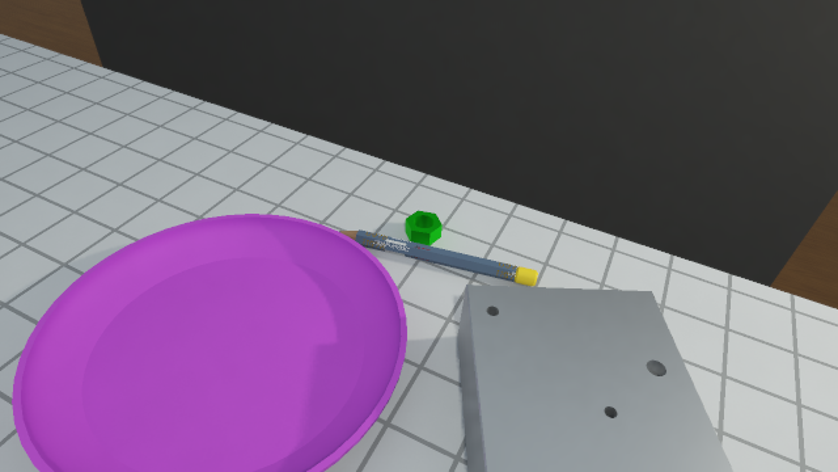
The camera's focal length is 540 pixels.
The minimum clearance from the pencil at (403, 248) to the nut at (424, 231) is 0.5 centimeters.
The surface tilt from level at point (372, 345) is 24°.
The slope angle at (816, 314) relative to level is 0°.
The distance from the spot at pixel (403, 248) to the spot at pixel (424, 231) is 1.4 centimeters.
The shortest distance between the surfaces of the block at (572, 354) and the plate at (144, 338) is 2.1 centimeters.
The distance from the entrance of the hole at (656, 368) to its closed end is 0.5 centimeters.
